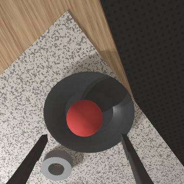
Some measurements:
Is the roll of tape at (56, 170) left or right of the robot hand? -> Left
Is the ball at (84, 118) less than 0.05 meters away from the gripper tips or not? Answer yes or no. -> Yes
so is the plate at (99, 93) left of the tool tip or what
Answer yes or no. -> No
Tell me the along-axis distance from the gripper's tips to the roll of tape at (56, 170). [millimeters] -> 75 millimeters
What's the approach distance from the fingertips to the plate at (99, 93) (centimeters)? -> 8.0 centimeters
